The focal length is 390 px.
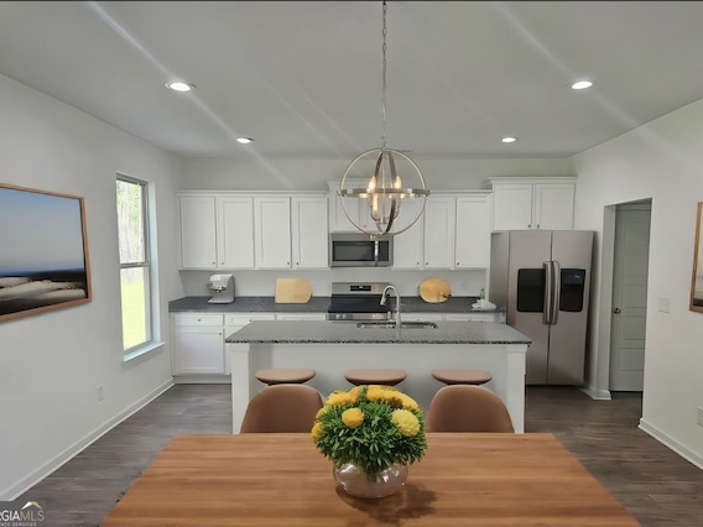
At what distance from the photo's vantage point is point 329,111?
292cm

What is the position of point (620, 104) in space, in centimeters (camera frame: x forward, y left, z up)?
(248, -176, 104)

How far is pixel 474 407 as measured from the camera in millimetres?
1908

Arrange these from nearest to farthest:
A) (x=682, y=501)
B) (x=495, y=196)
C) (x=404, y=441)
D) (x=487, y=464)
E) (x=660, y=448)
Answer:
(x=404, y=441)
(x=487, y=464)
(x=682, y=501)
(x=660, y=448)
(x=495, y=196)

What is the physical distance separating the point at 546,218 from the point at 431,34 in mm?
3243

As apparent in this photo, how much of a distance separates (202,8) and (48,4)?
0.29 meters

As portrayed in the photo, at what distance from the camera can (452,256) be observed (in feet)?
14.8

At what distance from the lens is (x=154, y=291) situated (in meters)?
4.08

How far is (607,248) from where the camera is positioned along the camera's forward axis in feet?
12.6

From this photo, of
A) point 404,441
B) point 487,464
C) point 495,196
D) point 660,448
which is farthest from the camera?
point 495,196

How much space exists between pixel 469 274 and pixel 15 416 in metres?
4.26

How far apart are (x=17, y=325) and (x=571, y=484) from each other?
2.82 metres

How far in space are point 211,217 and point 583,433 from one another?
4242 millimetres

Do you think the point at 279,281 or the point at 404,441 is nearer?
the point at 404,441

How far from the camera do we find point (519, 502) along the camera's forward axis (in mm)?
1197

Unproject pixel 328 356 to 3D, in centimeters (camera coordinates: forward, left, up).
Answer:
(285, 16, -68)

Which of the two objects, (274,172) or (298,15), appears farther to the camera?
(274,172)

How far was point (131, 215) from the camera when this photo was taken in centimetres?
382

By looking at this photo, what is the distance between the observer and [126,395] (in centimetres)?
352

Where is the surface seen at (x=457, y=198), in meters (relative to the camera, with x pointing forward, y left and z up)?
(4.45, -1.23, 0.75)

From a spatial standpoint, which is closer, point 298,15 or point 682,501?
point 298,15

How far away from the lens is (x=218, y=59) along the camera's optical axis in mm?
2088

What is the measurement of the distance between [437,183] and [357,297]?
66.9 inches
